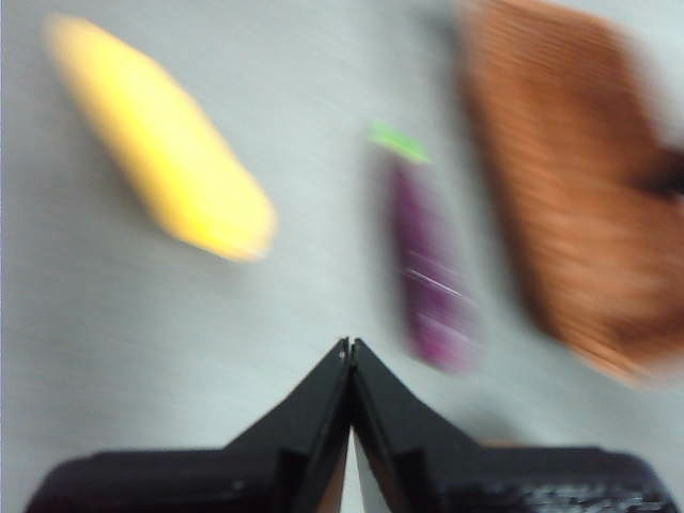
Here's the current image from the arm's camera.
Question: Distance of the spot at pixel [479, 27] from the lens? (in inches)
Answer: Approx. 14.7 inches.

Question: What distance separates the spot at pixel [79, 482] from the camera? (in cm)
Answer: Approx. 5.3 centimeters.

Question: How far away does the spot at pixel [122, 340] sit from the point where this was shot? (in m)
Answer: Approx. 0.259 meters.

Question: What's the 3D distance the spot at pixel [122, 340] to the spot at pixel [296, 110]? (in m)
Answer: Approx. 0.194 meters.

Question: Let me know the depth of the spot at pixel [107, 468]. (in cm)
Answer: Approx. 5.5 centimeters.

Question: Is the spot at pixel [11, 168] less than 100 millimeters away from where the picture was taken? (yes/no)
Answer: No.

